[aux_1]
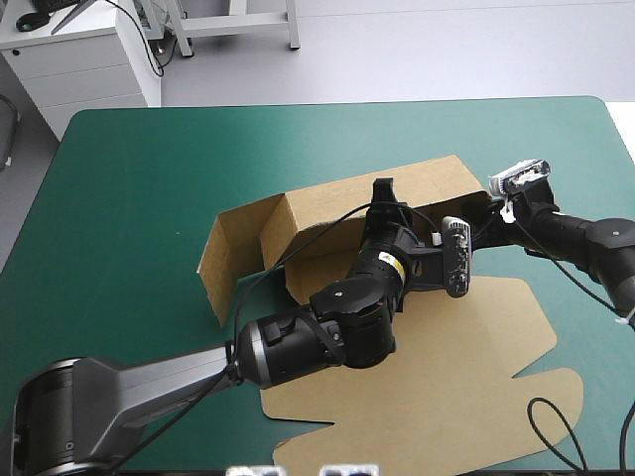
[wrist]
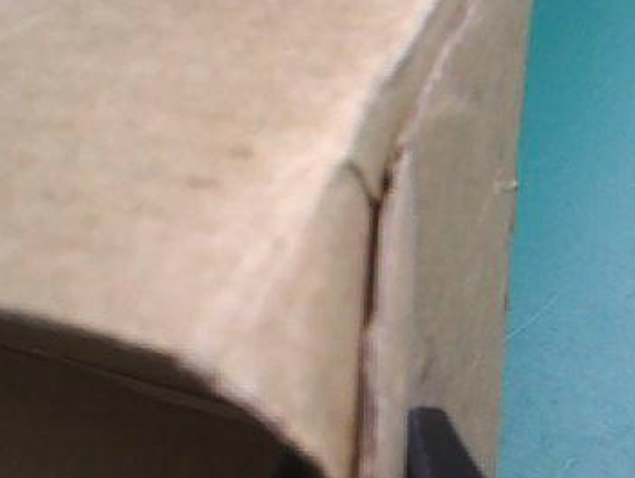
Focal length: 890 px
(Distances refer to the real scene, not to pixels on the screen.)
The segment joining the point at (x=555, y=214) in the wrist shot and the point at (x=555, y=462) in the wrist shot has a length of 8.5 centimetres.
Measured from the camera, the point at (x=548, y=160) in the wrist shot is 30.5 centimetres away.
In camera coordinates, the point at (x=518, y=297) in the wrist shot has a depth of 27.6 centimetres.
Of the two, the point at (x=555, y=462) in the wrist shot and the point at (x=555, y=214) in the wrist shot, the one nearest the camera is the point at (x=555, y=462) in the wrist shot.
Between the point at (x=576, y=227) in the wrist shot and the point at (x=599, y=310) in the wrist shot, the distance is 3.2 centimetres.
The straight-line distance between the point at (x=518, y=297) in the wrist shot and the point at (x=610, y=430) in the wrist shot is 4.9 centimetres.
